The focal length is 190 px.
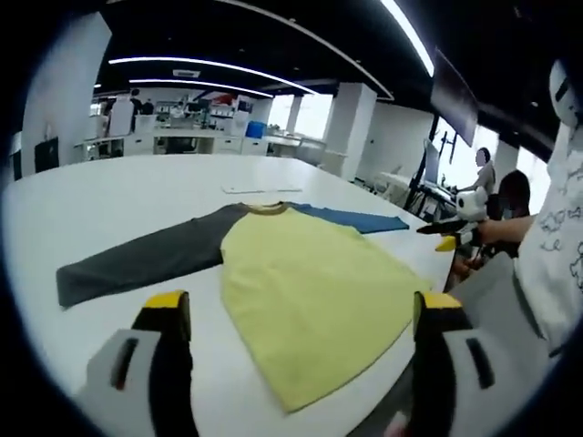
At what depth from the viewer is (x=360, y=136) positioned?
451.7 cm

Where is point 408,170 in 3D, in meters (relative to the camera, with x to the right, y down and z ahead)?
(2.959, -1.147, 4.518)

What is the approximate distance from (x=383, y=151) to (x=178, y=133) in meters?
5.059

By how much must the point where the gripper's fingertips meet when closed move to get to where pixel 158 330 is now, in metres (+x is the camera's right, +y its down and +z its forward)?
(-0.058, 0.000, -0.071)

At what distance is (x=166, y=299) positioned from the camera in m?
0.078

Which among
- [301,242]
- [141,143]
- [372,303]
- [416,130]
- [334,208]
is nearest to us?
[372,303]

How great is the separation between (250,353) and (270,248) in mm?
202

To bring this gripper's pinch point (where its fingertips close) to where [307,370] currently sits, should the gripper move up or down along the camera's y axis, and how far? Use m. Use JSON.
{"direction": "down", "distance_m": 0.117}

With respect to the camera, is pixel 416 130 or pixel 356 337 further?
pixel 416 130

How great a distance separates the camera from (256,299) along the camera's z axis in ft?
0.767

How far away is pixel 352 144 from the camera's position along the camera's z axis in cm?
446.6

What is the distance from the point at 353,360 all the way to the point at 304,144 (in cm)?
304.9

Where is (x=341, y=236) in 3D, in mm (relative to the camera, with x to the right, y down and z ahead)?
(101, 56, 454)

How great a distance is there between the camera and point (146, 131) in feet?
5.168

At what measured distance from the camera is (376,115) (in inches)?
193.07

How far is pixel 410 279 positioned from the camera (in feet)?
1.118

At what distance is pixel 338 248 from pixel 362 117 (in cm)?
485.2

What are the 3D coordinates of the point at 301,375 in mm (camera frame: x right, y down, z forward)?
(3, 170, 147)

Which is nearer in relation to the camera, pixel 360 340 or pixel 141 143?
pixel 360 340

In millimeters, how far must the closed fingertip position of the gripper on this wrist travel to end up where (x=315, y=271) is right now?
198

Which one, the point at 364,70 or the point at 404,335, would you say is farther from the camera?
the point at 364,70

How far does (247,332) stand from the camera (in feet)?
0.604

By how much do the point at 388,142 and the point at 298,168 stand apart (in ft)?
15.951

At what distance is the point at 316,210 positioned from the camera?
1.847 feet

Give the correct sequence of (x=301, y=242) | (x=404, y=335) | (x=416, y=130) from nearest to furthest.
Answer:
1. (x=404, y=335)
2. (x=301, y=242)
3. (x=416, y=130)

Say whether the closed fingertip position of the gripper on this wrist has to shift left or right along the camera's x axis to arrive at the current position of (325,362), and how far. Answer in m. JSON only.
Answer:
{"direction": "right", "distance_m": 0.032}

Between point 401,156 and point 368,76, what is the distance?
236.6cm
